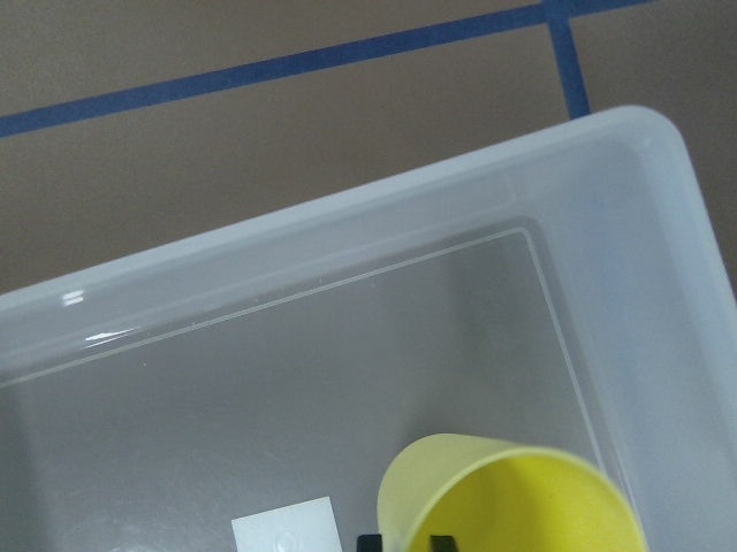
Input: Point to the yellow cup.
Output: (517, 506)
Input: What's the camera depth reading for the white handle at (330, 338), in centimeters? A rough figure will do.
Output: I don't see the white handle anywhere in the frame.
